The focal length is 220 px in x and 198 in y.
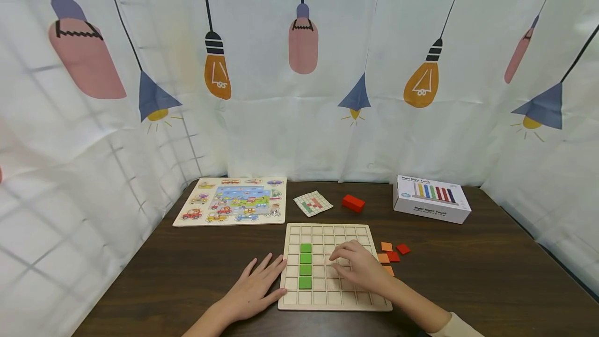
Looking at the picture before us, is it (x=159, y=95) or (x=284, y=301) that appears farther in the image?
(x=159, y=95)

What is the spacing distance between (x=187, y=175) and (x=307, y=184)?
406mm

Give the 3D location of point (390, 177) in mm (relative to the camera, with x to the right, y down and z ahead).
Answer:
(296, 36, 783)

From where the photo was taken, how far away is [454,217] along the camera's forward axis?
0.609 m

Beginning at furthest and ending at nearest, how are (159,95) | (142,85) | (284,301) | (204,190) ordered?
(204,190) > (159,95) > (142,85) > (284,301)

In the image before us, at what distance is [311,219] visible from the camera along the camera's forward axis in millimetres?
618

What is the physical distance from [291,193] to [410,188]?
371 mm

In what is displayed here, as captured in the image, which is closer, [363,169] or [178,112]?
[178,112]

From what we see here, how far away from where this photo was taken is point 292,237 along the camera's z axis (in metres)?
0.558

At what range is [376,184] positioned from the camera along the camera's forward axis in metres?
0.791

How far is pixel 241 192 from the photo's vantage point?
698 millimetres

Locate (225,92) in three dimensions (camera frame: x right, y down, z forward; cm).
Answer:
(-22.3, -22.9, 58.7)

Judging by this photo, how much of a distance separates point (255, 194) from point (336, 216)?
10.51 inches

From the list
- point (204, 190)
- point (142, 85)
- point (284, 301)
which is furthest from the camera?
point (204, 190)

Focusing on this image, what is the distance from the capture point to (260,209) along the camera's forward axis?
25.09 inches

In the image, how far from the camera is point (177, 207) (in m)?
0.634

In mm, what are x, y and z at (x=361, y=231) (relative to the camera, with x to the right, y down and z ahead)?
(144, 186, 583)

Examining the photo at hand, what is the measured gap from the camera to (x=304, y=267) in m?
0.490

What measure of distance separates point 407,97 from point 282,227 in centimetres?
51.1

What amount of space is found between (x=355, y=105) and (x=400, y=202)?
338mm

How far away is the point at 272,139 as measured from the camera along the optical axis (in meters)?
0.693

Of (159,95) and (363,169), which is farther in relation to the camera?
(363,169)

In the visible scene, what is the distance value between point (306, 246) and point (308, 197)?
0.642 feet
